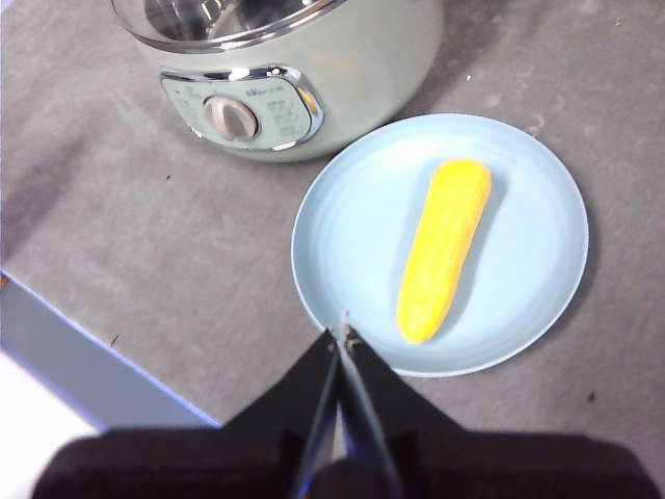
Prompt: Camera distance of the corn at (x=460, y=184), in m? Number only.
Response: 0.316

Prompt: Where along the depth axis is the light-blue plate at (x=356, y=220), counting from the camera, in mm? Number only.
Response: 366

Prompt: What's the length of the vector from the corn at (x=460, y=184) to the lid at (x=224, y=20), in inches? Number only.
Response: 11.3

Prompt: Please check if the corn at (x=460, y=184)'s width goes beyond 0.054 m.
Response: No

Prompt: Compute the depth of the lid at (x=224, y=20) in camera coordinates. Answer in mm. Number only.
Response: 444

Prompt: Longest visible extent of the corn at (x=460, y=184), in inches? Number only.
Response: 5.2

